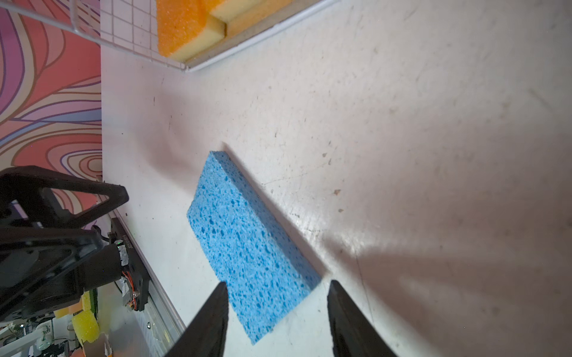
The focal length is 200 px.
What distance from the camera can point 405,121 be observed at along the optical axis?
86 millimetres

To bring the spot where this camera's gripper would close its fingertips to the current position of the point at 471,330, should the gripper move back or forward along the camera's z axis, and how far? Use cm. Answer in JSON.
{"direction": "back", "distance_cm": 1.7}

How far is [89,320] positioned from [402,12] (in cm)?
97.9

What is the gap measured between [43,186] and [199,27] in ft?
0.595

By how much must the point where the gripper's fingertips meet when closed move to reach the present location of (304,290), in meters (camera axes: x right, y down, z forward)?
(0.017, 0.008, 0.017)

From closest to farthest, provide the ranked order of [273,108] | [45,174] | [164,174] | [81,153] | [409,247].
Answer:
[409,247], [273,108], [45,174], [164,174], [81,153]

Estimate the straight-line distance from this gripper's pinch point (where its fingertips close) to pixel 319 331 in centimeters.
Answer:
5.5

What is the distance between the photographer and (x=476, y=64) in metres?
0.072

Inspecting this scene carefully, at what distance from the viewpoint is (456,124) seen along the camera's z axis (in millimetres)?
76

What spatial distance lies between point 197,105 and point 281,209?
0.431ft

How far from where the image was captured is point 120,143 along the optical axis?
0.382m

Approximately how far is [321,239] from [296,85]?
0.087 meters

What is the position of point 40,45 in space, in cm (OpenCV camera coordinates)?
(-49.8, -26.5, 42.4)

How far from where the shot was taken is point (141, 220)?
32.7cm

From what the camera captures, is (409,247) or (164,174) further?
(164,174)

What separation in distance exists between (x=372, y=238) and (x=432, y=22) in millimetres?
89

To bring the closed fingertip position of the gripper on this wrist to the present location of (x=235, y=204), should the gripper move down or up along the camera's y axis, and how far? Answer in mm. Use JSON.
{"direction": "up", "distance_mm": 32}

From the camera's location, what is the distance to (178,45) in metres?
0.150

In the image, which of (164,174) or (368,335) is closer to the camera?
(368,335)

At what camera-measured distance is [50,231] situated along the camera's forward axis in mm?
125

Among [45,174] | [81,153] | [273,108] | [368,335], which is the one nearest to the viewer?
[368,335]

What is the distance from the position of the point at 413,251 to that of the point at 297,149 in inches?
2.98

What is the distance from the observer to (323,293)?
11.9 centimetres

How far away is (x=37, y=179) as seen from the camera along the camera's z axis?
0.545ft

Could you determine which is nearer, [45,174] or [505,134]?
[505,134]

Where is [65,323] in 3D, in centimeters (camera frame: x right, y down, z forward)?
(-93.5, 61.4, 89.4)

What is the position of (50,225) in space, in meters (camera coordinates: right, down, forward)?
(-0.204, 0.040, 0.181)
